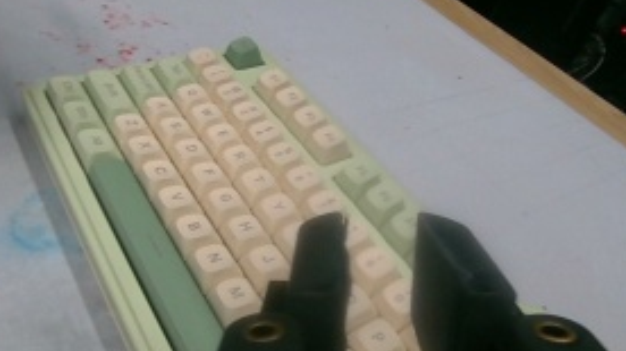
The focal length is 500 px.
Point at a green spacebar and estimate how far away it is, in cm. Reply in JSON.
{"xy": [178, 302], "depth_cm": 18.3}
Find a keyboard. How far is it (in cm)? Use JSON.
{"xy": [198, 150], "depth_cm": 23.8}
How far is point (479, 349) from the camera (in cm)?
7.7
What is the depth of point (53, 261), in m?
0.215
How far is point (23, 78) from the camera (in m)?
0.294
